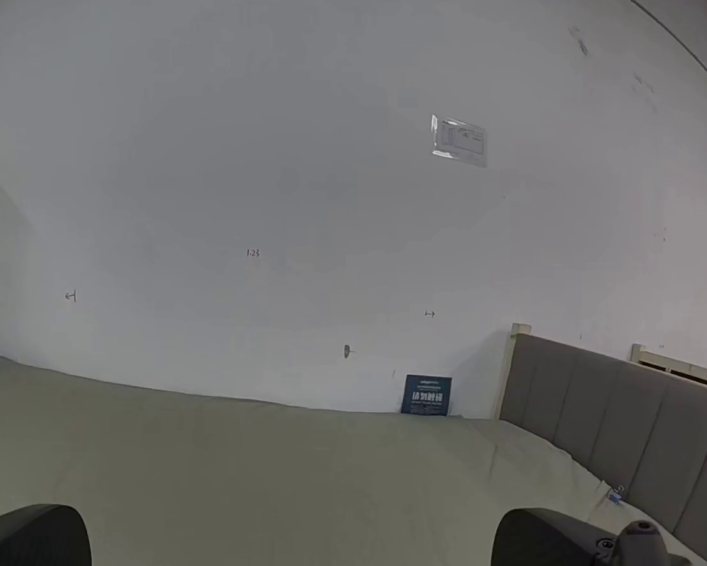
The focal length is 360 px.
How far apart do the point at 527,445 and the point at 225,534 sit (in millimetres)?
821

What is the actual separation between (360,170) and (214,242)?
534 mm

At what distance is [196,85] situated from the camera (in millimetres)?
1079

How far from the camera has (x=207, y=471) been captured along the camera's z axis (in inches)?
22.77

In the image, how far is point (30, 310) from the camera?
0.951 meters

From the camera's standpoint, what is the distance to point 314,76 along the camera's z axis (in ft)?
3.793

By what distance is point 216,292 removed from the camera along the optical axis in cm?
109.0

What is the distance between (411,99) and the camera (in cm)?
122.2

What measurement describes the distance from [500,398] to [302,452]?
79.9 cm

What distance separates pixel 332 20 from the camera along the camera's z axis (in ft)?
3.820

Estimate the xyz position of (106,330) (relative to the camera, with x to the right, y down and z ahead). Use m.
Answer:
(-0.822, 0.140, 1.013)

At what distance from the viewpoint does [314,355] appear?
1.146 metres

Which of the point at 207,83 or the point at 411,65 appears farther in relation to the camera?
the point at 411,65

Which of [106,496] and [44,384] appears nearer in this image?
[106,496]

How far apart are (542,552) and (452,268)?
122.4 centimetres

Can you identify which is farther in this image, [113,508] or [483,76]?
[483,76]

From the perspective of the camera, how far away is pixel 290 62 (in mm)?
1140

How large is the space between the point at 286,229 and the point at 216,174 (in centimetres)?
29.6

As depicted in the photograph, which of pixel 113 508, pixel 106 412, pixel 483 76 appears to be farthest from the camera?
pixel 483 76

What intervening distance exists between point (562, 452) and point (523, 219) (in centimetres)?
84.7

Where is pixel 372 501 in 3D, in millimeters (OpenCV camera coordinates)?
(47, 390, 574)

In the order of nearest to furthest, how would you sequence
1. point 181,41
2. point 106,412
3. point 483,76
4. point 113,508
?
point 113,508 → point 106,412 → point 181,41 → point 483,76

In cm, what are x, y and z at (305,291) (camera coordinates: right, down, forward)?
(-15.2, 2.6, 114.5)
